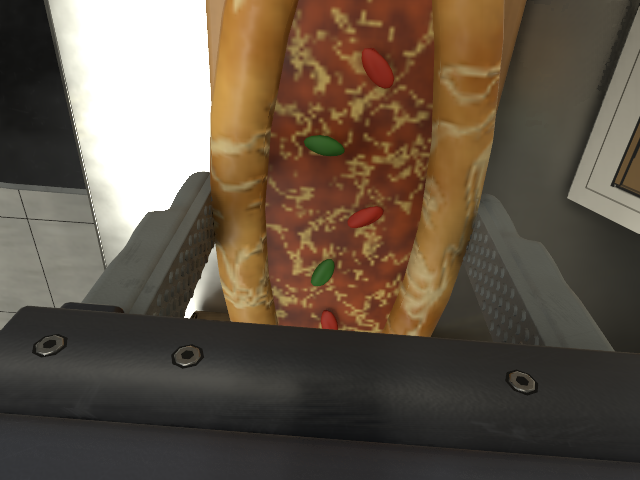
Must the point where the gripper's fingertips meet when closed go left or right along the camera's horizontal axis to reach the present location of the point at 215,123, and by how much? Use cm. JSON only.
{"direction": "left", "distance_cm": 3.7}

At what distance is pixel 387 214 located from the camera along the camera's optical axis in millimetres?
152

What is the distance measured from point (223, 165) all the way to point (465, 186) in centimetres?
7.1

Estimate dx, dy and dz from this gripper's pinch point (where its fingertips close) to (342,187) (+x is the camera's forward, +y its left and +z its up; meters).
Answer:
(-0.016, 0.000, 0.005)

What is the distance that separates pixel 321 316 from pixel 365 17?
0.331 ft

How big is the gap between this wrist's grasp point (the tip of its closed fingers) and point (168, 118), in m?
0.116

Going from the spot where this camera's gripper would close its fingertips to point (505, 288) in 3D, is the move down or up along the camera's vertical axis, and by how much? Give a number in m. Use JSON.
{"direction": "down", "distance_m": 0.023}

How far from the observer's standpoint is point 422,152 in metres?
0.140

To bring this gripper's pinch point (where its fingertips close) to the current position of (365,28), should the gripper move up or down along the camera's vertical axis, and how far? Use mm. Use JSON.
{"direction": "up", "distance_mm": 44}

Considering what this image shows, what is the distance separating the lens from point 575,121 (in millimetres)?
224

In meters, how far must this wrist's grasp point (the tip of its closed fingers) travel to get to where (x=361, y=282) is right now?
0.027

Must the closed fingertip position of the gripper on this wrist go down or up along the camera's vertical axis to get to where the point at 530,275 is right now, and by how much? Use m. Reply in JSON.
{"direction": "down", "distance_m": 0.020}

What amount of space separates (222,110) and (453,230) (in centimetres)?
7.7

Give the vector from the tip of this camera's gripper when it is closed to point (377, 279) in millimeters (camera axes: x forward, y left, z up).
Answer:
(2, -13, -25)

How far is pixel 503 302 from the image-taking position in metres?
0.119

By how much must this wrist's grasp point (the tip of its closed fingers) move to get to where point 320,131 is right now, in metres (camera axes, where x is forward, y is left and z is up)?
(-0.025, 0.007, 0.021)

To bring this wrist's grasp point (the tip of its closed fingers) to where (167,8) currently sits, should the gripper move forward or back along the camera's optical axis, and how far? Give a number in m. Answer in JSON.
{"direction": "forward", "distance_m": 0.041}

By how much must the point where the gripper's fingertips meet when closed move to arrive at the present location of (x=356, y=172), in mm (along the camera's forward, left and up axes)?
(-19, -4, 10)

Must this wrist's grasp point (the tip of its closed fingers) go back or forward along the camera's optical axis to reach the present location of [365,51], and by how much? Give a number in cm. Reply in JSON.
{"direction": "back", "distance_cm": 4.0}

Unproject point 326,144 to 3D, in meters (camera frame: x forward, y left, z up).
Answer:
(0.137, -0.002, 0.028)
